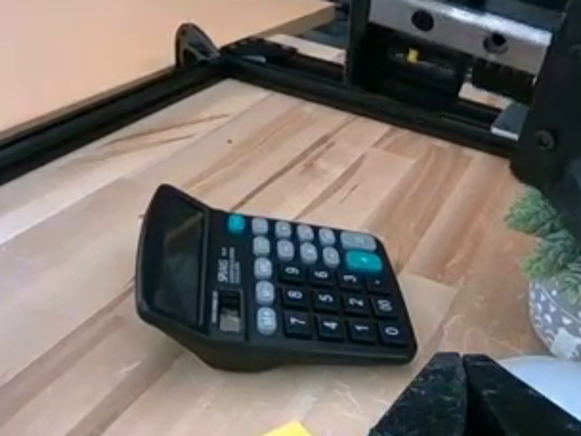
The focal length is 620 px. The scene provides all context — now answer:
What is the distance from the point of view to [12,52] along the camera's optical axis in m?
0.67

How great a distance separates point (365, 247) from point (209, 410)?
0.14m

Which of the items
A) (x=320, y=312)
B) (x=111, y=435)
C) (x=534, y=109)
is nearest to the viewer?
(x=534, y=109)

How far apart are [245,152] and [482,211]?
0.19 m

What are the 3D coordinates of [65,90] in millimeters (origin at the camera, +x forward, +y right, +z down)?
(598, -196, -111)

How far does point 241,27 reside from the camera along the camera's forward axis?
82.7 centimetres

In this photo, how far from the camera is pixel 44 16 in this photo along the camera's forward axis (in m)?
0.79

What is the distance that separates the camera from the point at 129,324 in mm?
331

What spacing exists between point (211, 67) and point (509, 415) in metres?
0.60

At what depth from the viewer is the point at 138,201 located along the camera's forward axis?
0.44m

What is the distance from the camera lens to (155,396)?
28.9 centimetres

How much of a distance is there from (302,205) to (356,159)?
0.09 m

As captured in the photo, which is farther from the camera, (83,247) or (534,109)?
(83,247)

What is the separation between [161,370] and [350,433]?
97 millimetres

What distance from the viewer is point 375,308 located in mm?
327

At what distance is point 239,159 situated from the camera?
499 millimetres

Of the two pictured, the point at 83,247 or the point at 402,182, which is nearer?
the point at 83,247

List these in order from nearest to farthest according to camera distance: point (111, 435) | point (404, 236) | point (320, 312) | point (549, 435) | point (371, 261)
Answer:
point (549, 435), point (111, 435), point (320, 312), point (371, 261), point (404, 236)

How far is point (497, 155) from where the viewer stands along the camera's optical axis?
54.9cm

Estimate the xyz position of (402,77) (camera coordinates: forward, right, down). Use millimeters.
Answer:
(184, 33, -41)

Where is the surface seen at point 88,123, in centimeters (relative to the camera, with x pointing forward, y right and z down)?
(50.2, -14.9, -7.0)

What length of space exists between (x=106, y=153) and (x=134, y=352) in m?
0.22

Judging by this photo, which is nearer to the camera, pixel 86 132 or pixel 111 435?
pixel 111 435
